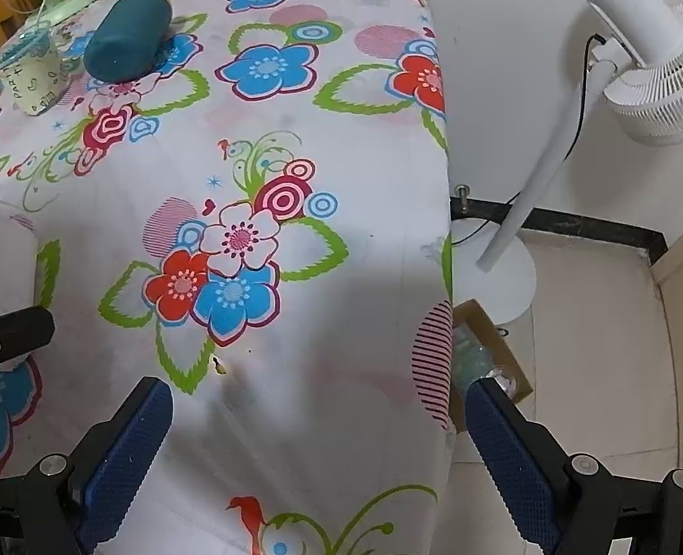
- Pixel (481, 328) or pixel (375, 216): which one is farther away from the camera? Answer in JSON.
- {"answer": "pixel (481, 328)"}
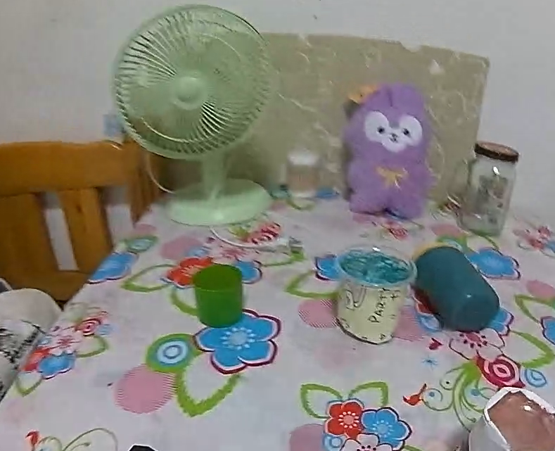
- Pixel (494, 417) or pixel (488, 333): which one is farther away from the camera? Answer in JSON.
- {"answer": "pixel (488, 333)"}
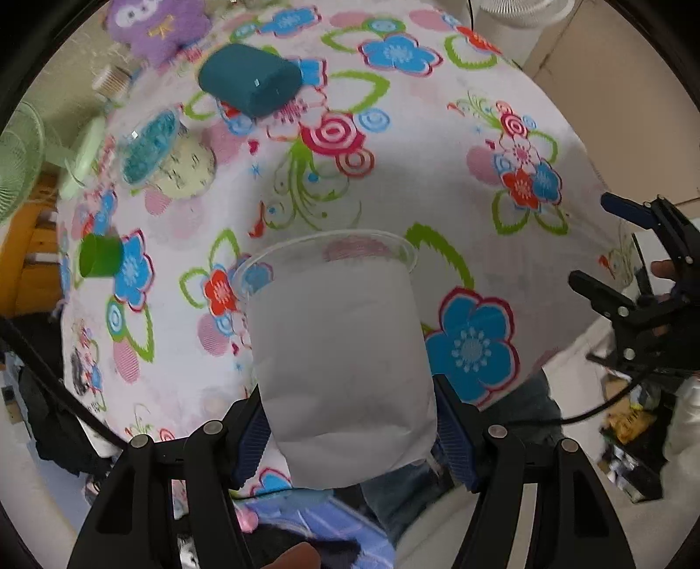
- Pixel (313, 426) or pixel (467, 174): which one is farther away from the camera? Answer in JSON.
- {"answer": "pixel (467, 174)"}
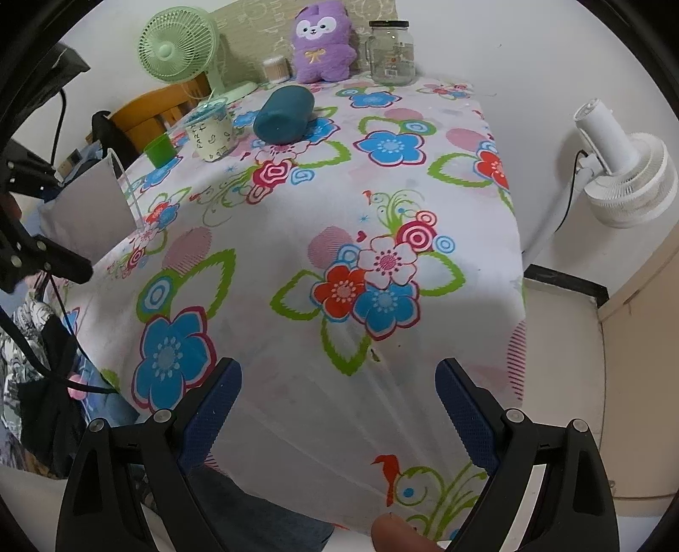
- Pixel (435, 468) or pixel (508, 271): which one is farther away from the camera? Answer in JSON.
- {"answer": "pixel (508, 271)"}
